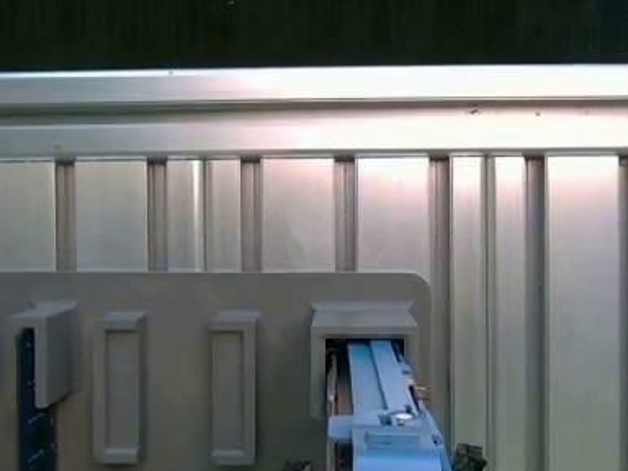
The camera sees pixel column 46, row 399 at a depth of two hundred fifty millimetres.
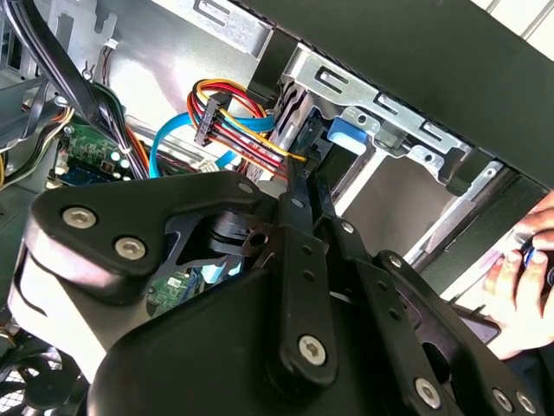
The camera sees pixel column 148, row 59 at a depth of two hundred seventy-six millimetres.
